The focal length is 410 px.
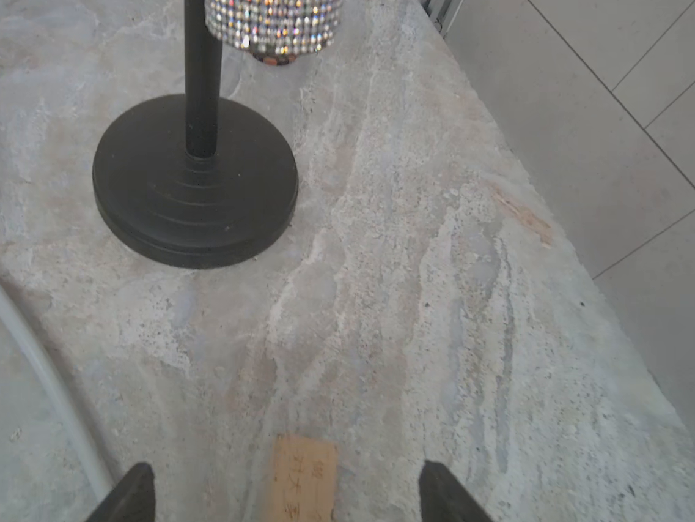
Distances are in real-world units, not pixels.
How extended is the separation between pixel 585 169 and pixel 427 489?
320mm

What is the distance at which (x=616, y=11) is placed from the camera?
317mm

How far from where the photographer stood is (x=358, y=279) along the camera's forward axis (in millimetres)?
229

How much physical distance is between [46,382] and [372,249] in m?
0.17

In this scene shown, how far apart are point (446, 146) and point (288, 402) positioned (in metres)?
0.21

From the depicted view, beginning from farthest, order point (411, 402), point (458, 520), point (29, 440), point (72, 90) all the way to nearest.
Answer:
point (72, 90), point (411, 402), point (29, 440), point (458, 520)

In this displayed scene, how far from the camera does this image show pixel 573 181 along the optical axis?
1.172ft

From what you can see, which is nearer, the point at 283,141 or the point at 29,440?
the point at 29,440

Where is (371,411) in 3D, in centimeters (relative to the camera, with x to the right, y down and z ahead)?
(0.9, 6.4, 19.5)

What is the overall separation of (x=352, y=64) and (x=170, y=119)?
17.2 centimetres

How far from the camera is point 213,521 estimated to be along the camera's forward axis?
154 mm

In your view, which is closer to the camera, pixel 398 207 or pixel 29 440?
pixel 29 440

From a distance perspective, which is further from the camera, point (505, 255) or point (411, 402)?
point (505, 255)

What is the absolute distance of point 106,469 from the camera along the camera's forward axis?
0.15m

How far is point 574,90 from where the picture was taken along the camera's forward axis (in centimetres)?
34.9

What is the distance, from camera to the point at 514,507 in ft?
0.64

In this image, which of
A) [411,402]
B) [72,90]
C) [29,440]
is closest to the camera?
[29,440]

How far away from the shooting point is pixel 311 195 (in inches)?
9.85

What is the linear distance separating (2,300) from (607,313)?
323 mm

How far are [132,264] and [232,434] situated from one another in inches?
3.60

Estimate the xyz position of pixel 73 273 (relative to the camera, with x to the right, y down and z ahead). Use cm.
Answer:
(-13.2, 0.6, 18.1)

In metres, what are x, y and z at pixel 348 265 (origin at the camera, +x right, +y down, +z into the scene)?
(-0.001, 0.003, 0.232)

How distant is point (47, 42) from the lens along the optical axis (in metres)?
0.25
